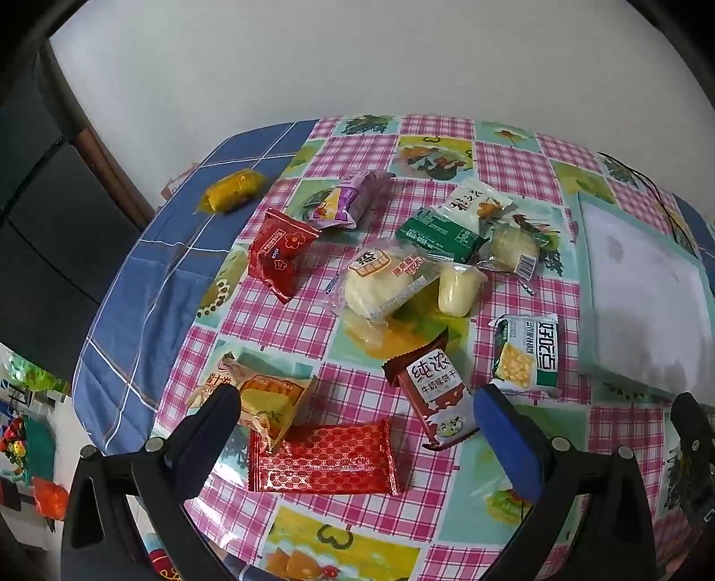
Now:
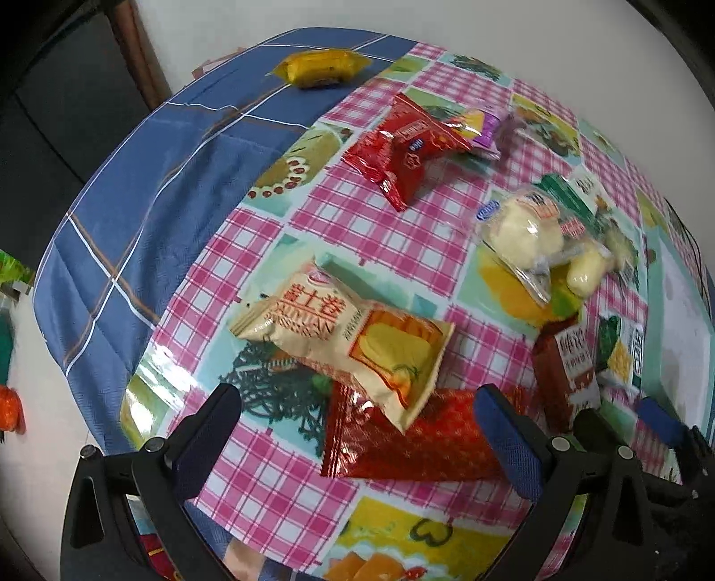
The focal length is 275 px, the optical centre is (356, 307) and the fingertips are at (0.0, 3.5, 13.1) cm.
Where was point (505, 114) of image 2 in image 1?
[362, 178]
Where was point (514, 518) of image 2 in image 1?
[415, 530]
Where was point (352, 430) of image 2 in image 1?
[262, 459]
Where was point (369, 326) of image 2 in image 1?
[242, 392]
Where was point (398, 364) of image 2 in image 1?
[259, 411]
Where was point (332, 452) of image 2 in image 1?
[255, 474]
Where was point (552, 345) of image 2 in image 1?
[404, 376]
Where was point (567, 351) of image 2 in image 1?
[423, 377]
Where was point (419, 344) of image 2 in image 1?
[279, 398]
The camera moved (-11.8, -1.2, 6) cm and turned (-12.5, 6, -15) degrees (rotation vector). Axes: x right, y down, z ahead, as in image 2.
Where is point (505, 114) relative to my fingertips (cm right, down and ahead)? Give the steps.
Same point in image 1: (362, 178)
Lens distortion: too large to triangulate
Depth by eye: about 18.5 cm
Right of the camera: about 14.2 cm
Down from the camera: about -18.4 cm
Offset = (right, down, depth) - fingertips = (14.2, -18.4, 18.5) - (0.0, 3.5, 13.1) = (14.2, -21.9, 5.4) cm
Would the fingertips close on that exact spot? no
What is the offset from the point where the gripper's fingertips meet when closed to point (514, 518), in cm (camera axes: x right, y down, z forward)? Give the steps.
Same point in image 1: (415, 530)
Lens distortion: too large to triangulate
Depth by eye: about 11.9 cm
Right of the camera: about 10.5 cm
Down from the camera: about 14.1 cm
Offset = (right, down, depth) - fingertips = (10.5, 14.1, 11.9) - (0.0, 3.5, 13.1) = (10.5, 10.6, -1.2) cm
Would the fingertips close on that exact spot? no
